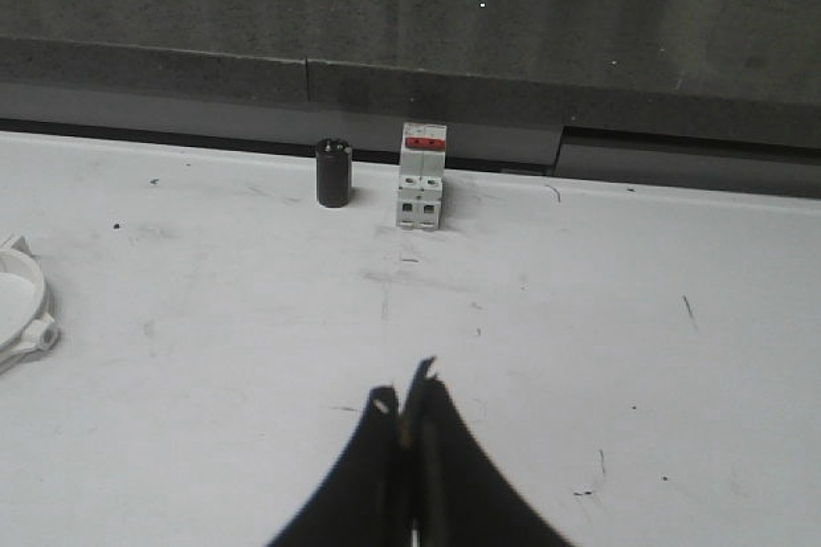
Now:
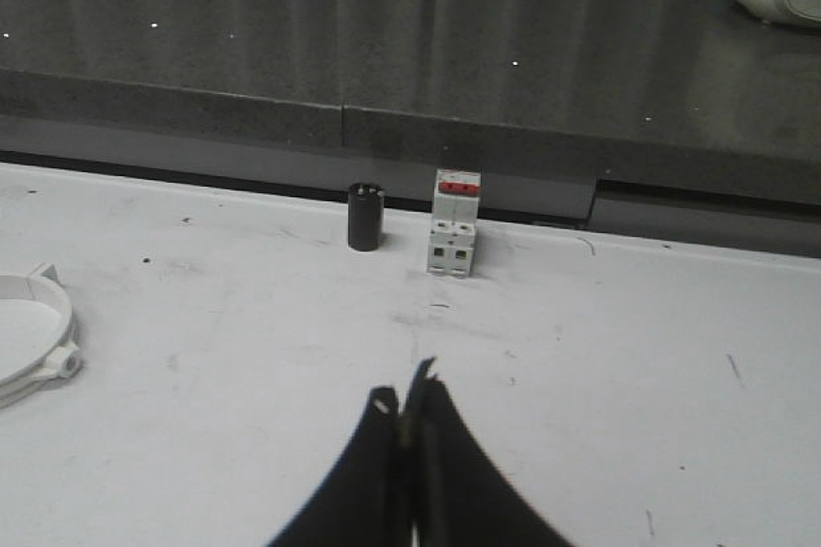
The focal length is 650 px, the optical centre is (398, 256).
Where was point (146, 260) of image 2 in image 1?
[116, 225]
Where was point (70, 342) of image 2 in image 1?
[46, 314]
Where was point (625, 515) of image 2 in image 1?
[582, 456]
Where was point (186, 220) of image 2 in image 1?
[154, 182]
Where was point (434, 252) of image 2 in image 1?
[403, 207]
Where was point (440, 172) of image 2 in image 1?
[406, 126]
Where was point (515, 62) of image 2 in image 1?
[483, 4]
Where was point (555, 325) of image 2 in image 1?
[521, 275]
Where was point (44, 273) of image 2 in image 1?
[14, 245]
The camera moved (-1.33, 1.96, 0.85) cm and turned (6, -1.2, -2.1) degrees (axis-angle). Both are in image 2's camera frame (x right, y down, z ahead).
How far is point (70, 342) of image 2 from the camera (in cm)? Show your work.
In image 1: (46, 314)
Lens distortion: small
Without the rotation = (46, 314) rotated by (-6, 1.2, 2.1) degrees = (56, 370)
Parallax in y = 370 - 342 = 28 px
Pixels from centre = 370 - 256 = 114 px
Depth = (focal length * move down - pixels from centre * move ahead) / parallax = (650 * 1.96 - 114 * 0.85) / 28 = (1274 - 96.9) / 28 = 1177.1 / 28 = 42.0 cm
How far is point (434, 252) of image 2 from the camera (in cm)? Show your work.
In image 1: (403, 207)
Lens distortion: small
Without the rotation = (403, 207) rotated by (-6, 1.2, 2.1) degrees = (417, 276)
Parallax in y = 276 - 252 = 24 px
Pixels from centre = 276 - 256 = 20 px
Depth = (focal length * move down - pixels from centre * move ahead) / parallax = (650 * 1.96 - 20 * 0.85) / 24 = (1274 - 17) / 24 = 1257 / 24 = 52.4 cm
